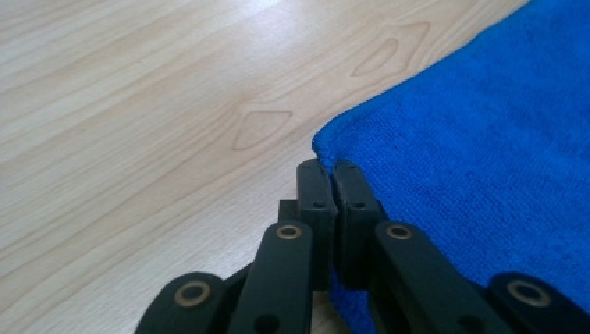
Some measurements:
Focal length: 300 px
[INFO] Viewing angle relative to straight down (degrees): 26°
